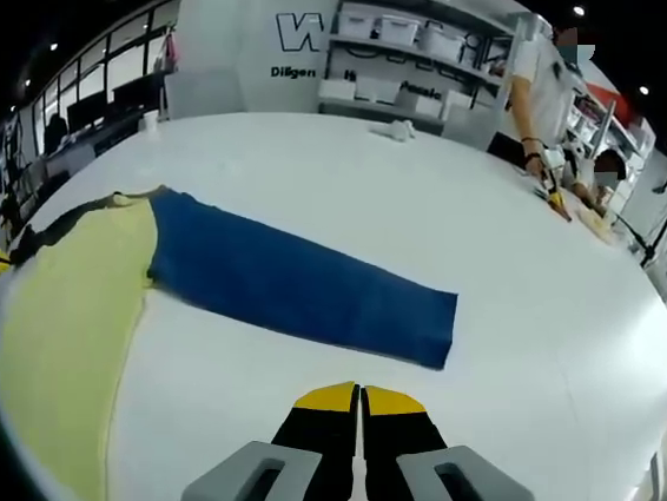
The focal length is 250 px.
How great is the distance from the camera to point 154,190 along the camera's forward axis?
1.089 feet

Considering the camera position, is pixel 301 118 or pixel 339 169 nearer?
pixel 339 169

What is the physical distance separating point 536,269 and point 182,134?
0.946 meters

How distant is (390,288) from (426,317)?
44 mm

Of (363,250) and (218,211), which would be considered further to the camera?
(218,211)

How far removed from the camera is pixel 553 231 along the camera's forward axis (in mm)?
409

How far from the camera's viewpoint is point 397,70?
1.925 meters

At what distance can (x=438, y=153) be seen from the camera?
64.8 cm

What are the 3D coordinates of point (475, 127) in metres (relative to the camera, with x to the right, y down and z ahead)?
(1.082, -0.996, 1.559)

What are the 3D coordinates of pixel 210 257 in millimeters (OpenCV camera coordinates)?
(-126, 5, 233)

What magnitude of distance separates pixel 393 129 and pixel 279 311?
0.673 metres

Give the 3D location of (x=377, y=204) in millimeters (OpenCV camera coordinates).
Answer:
(63, -67, 352)

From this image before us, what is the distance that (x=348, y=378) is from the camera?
0.529ft

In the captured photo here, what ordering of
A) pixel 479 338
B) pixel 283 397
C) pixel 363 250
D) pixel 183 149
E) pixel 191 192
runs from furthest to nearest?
pixel 183 149, pixel 191 192, pixel 363 250, pixel 479 338, pixel 283 397

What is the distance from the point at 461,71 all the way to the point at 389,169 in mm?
2433

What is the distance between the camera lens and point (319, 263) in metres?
0.243

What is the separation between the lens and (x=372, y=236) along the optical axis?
11.52 inches

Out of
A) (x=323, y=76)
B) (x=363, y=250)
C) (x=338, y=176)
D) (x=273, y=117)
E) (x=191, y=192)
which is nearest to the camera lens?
(x=363, y=250)

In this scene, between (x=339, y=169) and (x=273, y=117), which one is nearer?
(x=339, y=169)

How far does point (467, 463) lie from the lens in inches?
1.57

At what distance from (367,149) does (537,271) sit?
455mm

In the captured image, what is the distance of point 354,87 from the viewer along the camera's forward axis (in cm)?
166.8

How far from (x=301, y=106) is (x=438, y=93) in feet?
4.619
